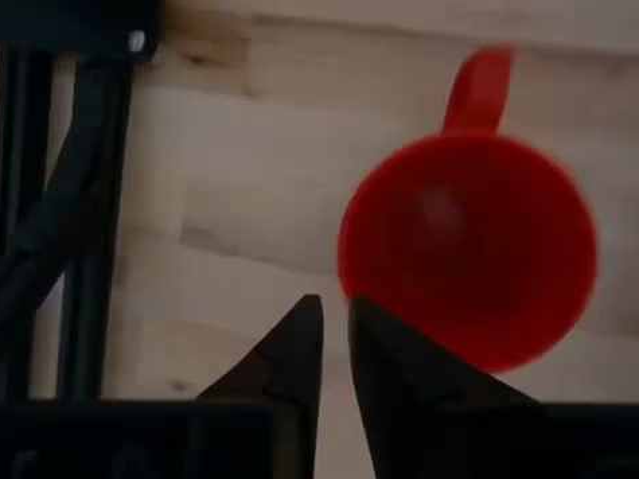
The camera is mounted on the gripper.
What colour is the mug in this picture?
The mug is red.
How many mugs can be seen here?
There is one mug.
Is it the red mug seen at x=471, y=246 or the spot at x=182, y=316 that's farther from the camera?
The spot at x=182, y=316
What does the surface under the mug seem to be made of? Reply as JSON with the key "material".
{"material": "wood"}
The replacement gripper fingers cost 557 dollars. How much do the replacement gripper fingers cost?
The replacement gripper fingers cost 557 dollars.
